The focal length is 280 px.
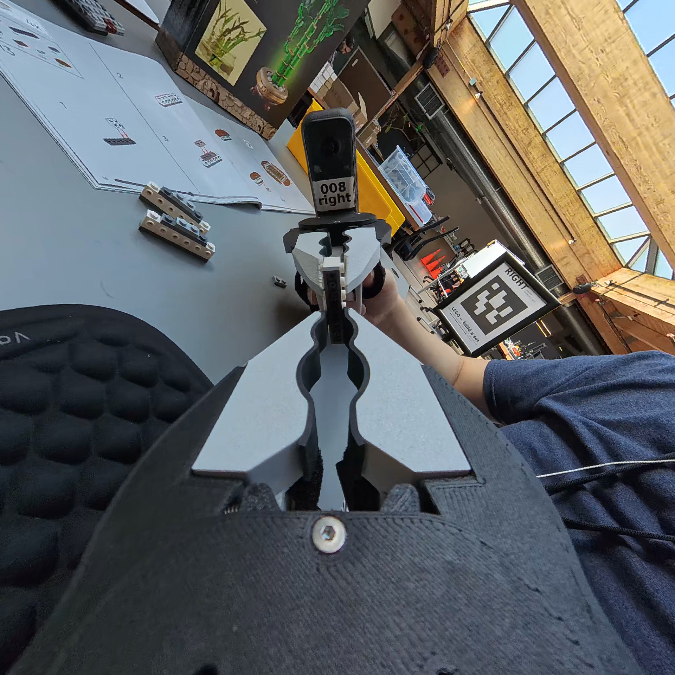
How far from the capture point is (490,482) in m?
0.062

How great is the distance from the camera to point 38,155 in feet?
0.543

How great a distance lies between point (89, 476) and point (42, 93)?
260mm

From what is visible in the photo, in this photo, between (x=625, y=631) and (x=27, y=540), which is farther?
(x=625, y=631)

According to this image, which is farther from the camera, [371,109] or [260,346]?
[371,109]

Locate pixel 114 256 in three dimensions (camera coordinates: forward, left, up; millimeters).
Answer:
(168, 132, 48)

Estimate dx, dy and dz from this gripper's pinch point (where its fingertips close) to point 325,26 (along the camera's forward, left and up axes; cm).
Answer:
(27.8, 1.7, 45.9)

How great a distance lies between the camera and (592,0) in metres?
2.935

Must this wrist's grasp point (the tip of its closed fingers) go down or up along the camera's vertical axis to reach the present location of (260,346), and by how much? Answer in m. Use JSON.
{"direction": "down", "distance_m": 0.021}

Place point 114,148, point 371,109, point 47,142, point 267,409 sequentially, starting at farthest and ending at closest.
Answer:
point 371,109 > point 114,148 > point 47,142 > point 267,409

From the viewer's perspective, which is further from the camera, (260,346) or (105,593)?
(260,346)

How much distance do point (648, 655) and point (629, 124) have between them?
5057mm

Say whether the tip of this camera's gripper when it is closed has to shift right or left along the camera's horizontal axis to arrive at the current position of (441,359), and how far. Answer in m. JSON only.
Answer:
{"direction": "right", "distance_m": 0.156}

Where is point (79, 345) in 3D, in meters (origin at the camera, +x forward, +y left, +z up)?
(0.115, 0.104, -0.003)

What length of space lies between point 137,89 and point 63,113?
0.380 feet

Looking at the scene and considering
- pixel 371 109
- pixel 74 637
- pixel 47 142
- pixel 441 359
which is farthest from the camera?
pixel 371 109

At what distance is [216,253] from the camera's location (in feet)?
0.795

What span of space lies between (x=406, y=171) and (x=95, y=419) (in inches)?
89.78

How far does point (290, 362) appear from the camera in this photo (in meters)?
0.097

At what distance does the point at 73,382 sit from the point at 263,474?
9.4 cm

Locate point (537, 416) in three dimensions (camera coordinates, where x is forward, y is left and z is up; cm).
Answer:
(34.9, -24.7, -9.7)

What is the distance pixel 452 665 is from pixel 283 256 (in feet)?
1.114

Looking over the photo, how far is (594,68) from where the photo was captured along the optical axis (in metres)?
3.108

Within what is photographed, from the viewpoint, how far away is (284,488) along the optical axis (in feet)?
0.243

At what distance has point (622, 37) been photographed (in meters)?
2.971

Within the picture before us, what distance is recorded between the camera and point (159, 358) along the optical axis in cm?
13.6

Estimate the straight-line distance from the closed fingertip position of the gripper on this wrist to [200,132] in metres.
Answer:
0.305
